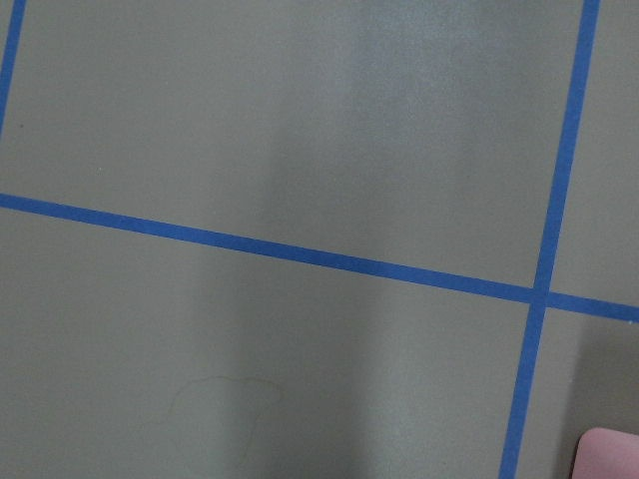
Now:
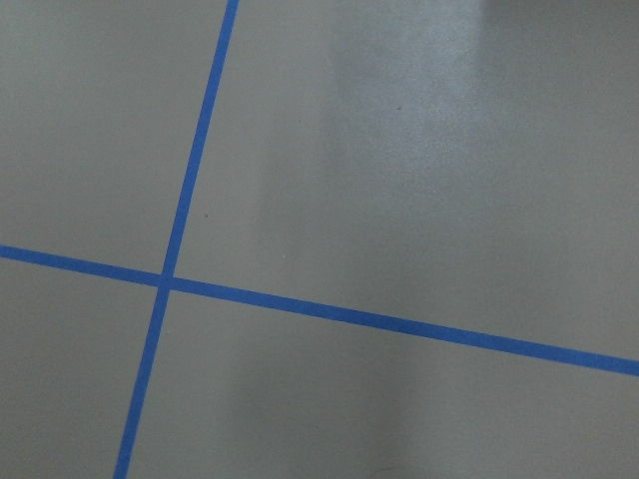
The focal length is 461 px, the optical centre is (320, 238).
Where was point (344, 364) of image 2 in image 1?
[161, 279]
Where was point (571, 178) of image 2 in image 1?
[400, 80]
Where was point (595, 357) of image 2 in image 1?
[409, 270]
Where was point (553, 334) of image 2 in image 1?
[369, 247]
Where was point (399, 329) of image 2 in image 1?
[216, 244]
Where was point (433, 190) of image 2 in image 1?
[256, 95]
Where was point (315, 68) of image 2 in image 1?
out of view
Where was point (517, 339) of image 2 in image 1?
[333, 253]
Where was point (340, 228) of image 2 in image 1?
[159, 137]
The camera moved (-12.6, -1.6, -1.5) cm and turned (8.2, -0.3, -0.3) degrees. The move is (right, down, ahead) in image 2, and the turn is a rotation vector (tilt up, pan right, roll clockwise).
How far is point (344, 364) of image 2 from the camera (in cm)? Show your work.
In image 1: (161, 279)
Lens distortion: small
With the camera's turn undone = (161, 279) rotated by (-8.2, 0.3, 0.3) degrees = (160, 346)
Shift in x = 160 - 344 = -184 px
Pixels from centre = 160 - 320 = -160 px
Depth = (focal length · move right - pixels from centre · move ahead) / shift = (461 · (-12.6) - (-160) · (-1.5)) / (-184) = (-5808.6 - 240) / (-184) = -6048.6 / (-184) = 32.9 cm
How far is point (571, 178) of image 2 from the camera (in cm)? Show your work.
In image 1: (400, 80)
Lens distortion: small
With the camera's turn undone = (400, 80) rotated by (-8.2, 0.3, 0.3) degrees = (400, 151)
Shift in x = 400 - 571 = -171 px
Pixels from centre = 400 - 320 = 80 px
Depth = (focal length · move right - pixels from centre · move ahead) / shift = (461 · (-12.6) - 80 · (-1.5)) / (-171) = (-5808.6 - (-120)) / (-171) = -5688.6 / (-171) = 33.3 cm
